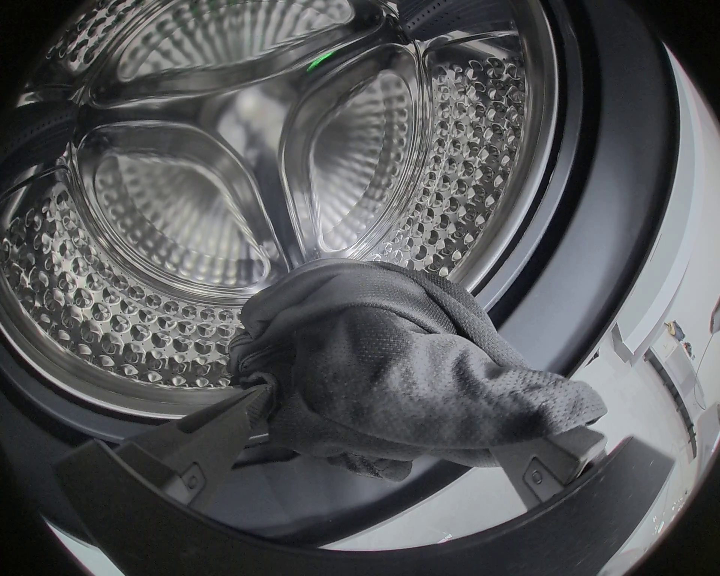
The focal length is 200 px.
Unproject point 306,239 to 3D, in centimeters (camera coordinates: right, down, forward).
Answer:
(-8.0, -7.1, 28.1)

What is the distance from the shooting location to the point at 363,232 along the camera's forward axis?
0.320 meters

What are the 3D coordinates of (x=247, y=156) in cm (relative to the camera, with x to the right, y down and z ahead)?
(-12.4, -14.4, 17.2)

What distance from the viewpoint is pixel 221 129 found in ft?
0.462

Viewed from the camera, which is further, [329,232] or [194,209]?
[329,232]

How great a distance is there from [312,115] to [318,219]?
5.45 inches

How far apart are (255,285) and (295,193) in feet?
0.497

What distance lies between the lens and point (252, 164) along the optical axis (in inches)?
7.07

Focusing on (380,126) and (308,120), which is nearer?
(308,120)

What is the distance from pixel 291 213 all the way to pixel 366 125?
0.164 metres

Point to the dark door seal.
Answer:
(600, 248)

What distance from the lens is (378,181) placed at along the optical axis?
0.955 feet

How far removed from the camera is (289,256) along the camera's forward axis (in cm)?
28.5

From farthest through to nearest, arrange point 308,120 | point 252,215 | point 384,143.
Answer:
point 384,143
point 252,215
point 308,120

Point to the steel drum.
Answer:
[173, 218]

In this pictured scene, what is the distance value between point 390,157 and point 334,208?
12.1 centimetres

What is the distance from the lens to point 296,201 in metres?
0.233

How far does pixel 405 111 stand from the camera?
0.225m

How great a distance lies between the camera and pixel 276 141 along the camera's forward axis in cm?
17.4
